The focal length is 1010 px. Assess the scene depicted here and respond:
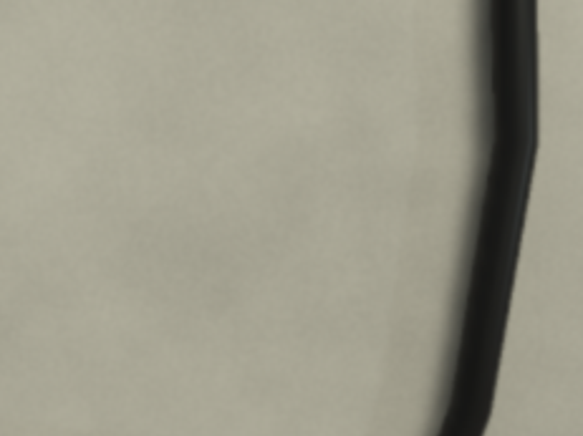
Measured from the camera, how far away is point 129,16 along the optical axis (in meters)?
0.157

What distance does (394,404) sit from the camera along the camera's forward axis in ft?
0.543

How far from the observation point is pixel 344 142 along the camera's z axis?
160 mm

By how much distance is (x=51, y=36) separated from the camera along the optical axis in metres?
0.157

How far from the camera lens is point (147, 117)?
0.521 feet

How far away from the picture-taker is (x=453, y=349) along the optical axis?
0.540ft

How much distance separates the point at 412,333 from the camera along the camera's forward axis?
0.538 ft
